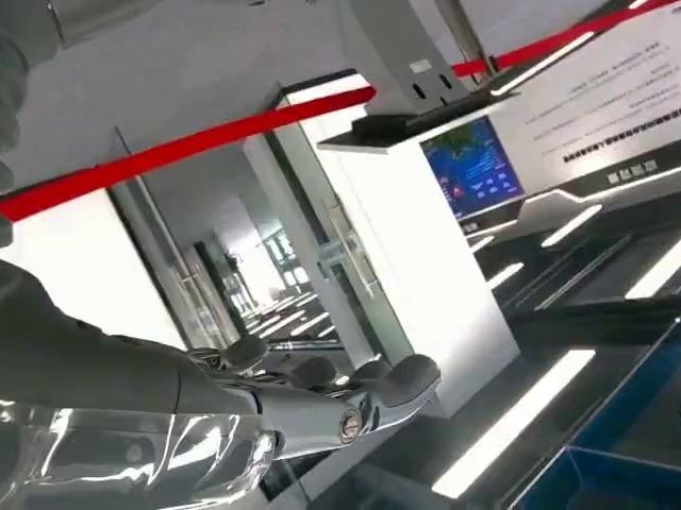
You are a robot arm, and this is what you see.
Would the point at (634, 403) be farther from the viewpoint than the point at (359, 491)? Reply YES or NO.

NO

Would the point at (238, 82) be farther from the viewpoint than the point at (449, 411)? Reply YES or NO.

NO

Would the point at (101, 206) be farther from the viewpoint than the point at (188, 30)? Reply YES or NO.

YES

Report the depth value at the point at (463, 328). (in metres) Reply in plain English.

4.17 meters or so.

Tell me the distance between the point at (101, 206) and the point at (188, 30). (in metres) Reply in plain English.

My estimate is 1.65 meters.

